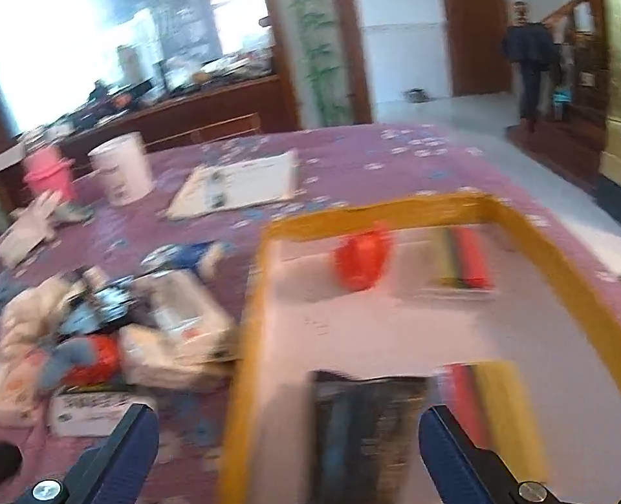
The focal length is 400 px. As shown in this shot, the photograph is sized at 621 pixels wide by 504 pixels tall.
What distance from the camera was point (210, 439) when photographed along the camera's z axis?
220 mm

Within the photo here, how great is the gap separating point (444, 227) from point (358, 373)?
171 millimetres

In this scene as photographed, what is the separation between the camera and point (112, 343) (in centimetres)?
23.8

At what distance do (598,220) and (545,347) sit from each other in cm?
204.7

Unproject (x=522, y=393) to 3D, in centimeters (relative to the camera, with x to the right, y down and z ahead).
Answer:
(12.0, 7.5, 18.9)

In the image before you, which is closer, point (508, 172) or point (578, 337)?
point (578, 337)

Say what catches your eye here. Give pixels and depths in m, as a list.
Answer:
- white cup (119, 167): 0.593 m
- paper sheet (238, 183): 0.588 m
- yellow-rimmed white tray (610, 333): 0.194 m
- red bag (361, 256): 0.298 m
- pink cup (52, 172): 0.594 m
- black packet (359, 457): 0.157 m

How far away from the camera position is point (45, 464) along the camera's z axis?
0.203 meters

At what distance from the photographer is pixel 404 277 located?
325 mm

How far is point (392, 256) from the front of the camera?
1.152 feet

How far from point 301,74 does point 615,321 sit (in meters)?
1.352

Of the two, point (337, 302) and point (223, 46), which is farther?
point (223, 46)

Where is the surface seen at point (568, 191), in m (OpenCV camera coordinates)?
(1.561, -0.412, 2.025)

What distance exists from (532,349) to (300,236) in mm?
227

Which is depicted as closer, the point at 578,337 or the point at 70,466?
the point at 70,466

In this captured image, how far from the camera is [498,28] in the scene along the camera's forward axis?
3986 millimetres

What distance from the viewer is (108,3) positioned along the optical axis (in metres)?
1.158

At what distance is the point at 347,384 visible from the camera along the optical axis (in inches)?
8.13
